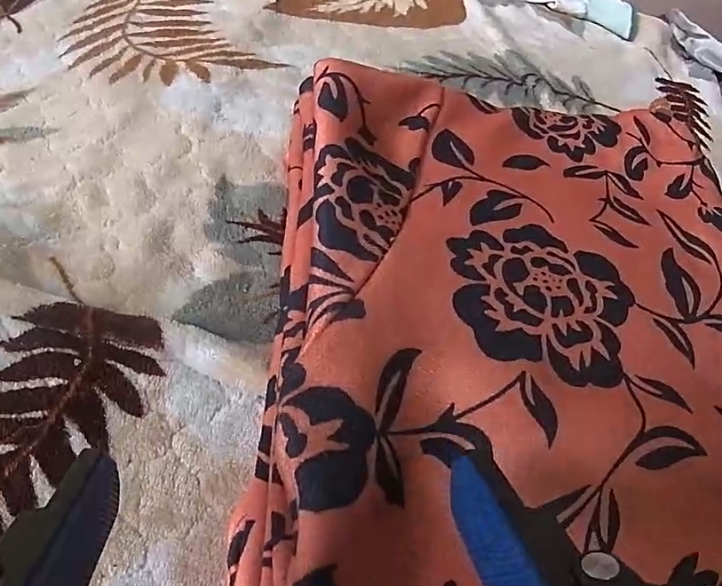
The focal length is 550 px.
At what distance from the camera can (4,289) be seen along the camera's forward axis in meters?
0.182

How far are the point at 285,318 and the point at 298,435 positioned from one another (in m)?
0.055

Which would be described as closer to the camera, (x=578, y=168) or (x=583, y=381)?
(x=583, y=381)

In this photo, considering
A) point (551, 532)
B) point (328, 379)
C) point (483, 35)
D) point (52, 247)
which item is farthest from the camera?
point (483, 35)

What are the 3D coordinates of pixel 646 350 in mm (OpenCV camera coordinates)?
(110, 20, 187)

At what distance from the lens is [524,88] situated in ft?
1.181

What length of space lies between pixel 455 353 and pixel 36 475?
0.147m

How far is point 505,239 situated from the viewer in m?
0.202

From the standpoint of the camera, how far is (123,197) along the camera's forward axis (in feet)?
0.782

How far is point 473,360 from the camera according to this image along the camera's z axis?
0.165m

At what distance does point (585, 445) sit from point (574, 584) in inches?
3.63

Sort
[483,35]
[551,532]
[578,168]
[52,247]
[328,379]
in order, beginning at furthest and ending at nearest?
1. [483,35]
2. [578,168]
3. [52,247]
4. [328,379]
5. [551,532]

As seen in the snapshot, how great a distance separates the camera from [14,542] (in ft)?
0.225

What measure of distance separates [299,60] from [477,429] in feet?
0.879

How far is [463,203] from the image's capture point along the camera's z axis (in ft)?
0.681

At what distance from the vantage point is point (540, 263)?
0.200 metres

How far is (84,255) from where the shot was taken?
0.216 m

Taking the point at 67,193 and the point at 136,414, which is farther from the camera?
the point at 67,193

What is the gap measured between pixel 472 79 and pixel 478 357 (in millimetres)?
253

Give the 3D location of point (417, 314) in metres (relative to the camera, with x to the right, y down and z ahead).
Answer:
(0.018, 0.007, 0.167)

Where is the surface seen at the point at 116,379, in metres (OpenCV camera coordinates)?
(-0.090, 0.032, 0.185)

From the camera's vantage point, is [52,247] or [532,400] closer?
[532,400]

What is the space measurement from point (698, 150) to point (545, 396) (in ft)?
0.715
